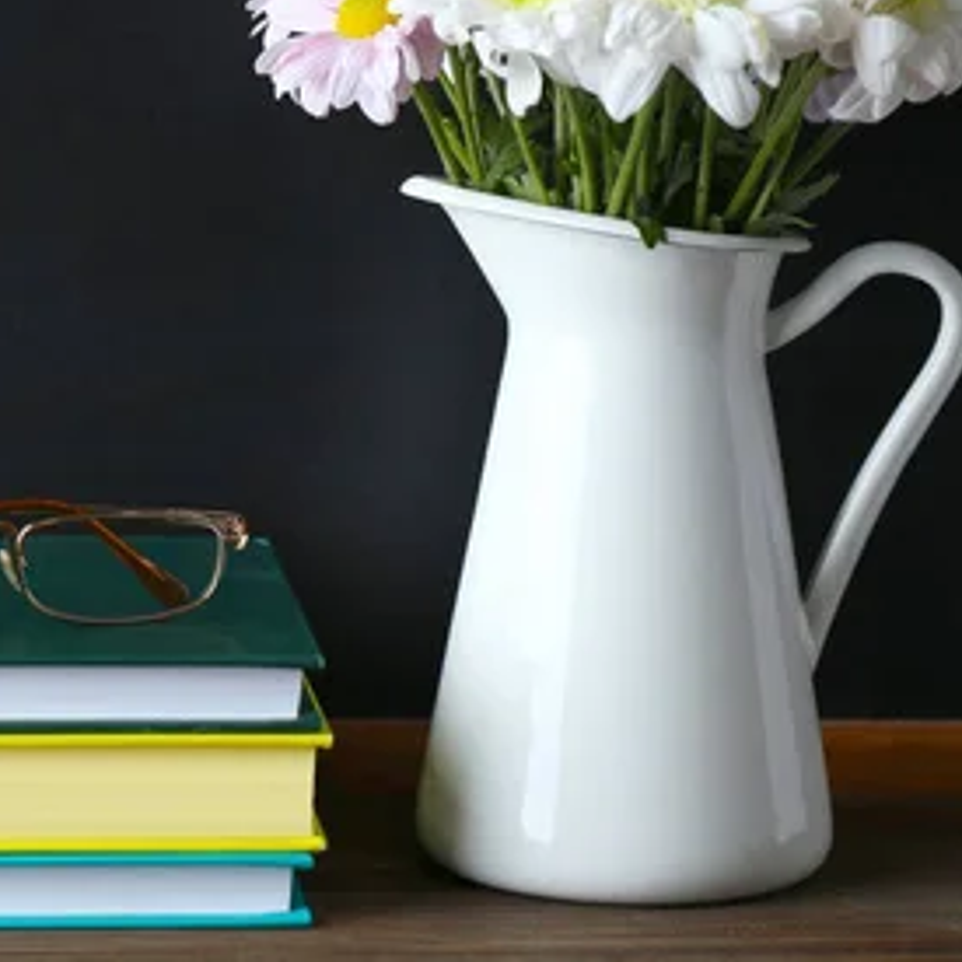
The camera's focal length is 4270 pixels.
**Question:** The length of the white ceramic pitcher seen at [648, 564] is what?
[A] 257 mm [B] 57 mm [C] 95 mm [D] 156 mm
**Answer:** [D] 156 mm

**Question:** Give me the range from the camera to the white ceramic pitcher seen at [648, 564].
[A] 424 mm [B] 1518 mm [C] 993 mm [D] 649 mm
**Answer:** [C] 993 mm

